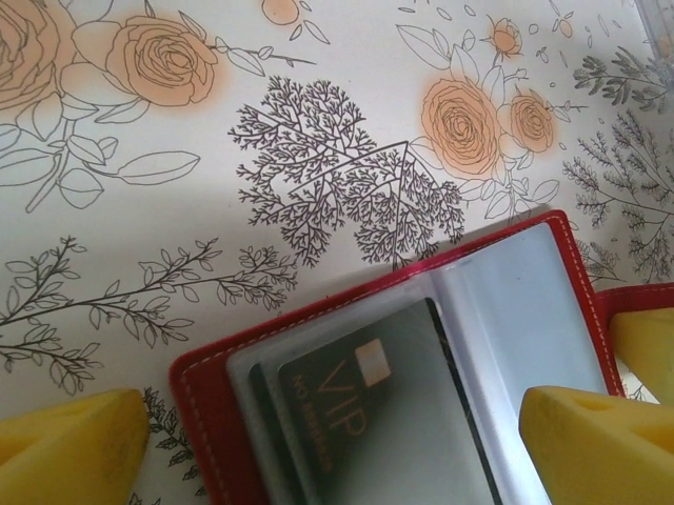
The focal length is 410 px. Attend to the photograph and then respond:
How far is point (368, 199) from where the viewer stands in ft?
0.439

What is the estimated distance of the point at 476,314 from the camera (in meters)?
0.139

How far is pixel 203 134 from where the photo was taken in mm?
113

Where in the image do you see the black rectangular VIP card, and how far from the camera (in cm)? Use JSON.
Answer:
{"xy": [370, 420], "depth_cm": 11.2}

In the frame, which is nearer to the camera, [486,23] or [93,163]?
[93,163]

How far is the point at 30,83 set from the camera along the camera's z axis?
0.097 m

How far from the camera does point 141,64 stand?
0.109 metres

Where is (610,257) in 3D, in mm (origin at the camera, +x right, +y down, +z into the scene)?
(124, 2, 187)

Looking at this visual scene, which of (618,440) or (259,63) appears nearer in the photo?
(618,440)

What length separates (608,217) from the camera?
0.192m

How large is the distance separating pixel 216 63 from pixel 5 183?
62 millimetres

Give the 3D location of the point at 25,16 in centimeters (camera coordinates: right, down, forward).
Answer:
(-7.6, -5.7, 9.9)

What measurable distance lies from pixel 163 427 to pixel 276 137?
0.084 meters

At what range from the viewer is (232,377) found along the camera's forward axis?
10.2cm

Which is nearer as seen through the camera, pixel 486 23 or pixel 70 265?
pixel 70 265

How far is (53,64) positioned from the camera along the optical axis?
0.099m

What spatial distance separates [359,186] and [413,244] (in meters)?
0.027

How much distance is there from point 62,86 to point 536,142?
17.2cm
